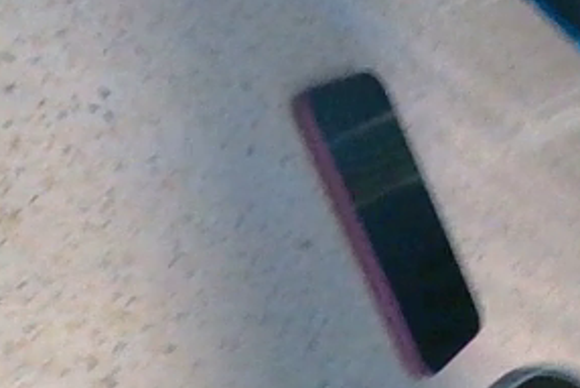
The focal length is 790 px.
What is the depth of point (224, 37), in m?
0.346
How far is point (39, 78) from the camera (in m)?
0.270
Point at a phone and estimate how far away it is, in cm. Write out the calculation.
Position in the image: (366, 163)
Opposite edges: (331, 82), (448, 359)
Size in the image = √((448 - 331)² + (359 - 82)²) = 301 px
Physical size ≈ 14.6 cm
Distance = focal length × physical size / size in the image = 790 × 14.6 / 301 = 38.3 cm
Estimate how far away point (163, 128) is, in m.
0.304
